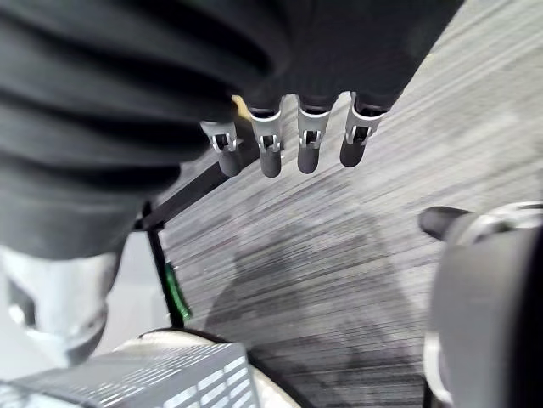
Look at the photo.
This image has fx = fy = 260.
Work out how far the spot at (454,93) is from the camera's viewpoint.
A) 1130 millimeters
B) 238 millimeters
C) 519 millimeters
C

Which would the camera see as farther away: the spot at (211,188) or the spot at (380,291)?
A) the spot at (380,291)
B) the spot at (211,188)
B

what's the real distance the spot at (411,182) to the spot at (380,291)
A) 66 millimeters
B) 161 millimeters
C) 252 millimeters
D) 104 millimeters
C

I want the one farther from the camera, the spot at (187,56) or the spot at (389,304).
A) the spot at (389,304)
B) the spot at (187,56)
A

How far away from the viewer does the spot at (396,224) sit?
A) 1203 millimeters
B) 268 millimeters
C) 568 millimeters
C

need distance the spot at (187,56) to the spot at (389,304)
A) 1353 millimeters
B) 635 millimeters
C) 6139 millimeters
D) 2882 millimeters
B

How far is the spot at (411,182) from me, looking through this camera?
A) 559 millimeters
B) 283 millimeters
A

